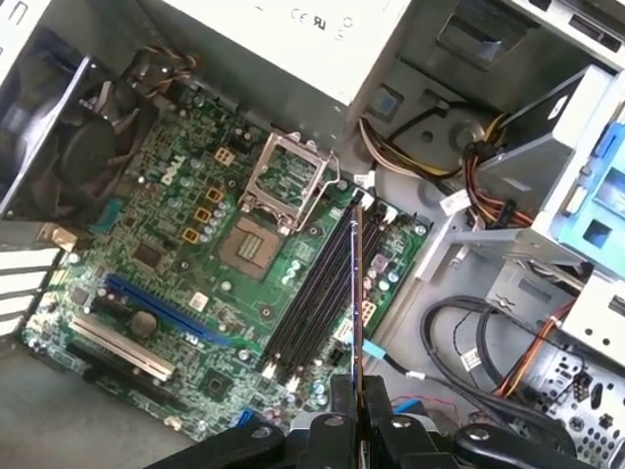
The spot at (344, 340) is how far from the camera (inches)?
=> 13.8 in
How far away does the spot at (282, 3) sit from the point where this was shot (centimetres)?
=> 22.0 cm
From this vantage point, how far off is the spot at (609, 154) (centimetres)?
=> 20.9 cm
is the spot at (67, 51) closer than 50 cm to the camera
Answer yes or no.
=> Yes
